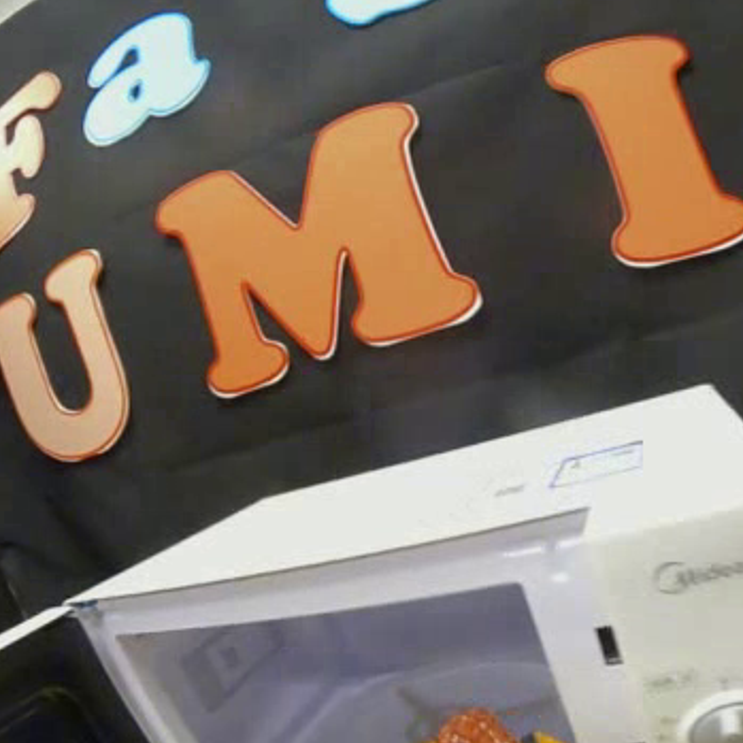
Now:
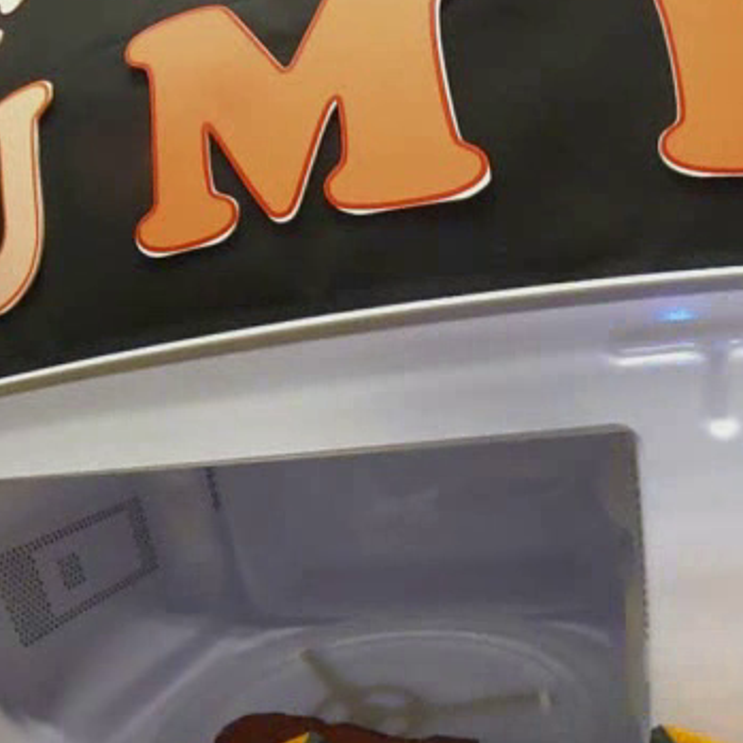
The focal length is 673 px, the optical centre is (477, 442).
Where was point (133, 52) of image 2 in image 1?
[162, 219]
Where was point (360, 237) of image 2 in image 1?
[389, 363]
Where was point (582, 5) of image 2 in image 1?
[526, 123]
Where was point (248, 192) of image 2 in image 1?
[291, 337]
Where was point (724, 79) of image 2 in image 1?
[658, 172]
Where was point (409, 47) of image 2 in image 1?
[393, 194]
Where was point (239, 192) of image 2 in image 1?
[284, 338]
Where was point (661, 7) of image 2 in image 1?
[593, 113]
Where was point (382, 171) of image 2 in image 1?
[394, 307]
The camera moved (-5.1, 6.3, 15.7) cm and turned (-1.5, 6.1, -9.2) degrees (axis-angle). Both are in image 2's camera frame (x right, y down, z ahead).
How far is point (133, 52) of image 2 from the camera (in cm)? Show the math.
Match in image 1: (162, 219)
Lens distortion: too large to triangulate
Depth ≈ 51.7 cm
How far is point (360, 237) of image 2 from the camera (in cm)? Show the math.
Match in image 1: (389, 363)
Lens distortion: too large to triangulate
Depth ≈ 55.0 cm
